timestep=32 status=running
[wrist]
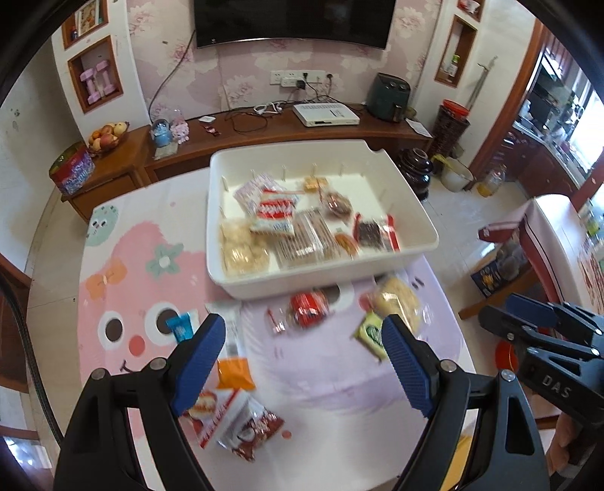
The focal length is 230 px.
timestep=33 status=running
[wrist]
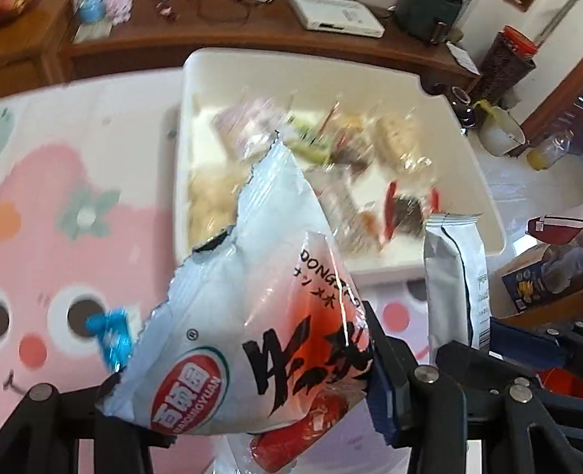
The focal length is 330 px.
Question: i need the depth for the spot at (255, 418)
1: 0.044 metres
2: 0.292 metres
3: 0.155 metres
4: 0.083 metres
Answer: 4: 0.083 metres

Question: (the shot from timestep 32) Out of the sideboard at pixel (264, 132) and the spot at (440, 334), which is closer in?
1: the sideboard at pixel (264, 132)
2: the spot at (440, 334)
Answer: 2: the spot at (440, 334)

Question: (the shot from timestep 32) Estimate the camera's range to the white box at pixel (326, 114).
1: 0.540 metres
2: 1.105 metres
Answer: 2: 1.105 metres

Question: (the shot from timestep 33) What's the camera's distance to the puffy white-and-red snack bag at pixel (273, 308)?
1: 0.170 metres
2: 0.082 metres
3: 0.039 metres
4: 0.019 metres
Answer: 2: 0.082 metres

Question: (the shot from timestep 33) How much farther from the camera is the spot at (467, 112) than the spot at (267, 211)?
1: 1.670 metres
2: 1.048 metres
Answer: 2: 1.048 metres

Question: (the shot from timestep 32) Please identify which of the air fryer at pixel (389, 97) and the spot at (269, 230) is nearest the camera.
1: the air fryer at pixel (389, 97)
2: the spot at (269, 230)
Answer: 2: the spot at (269, 230)

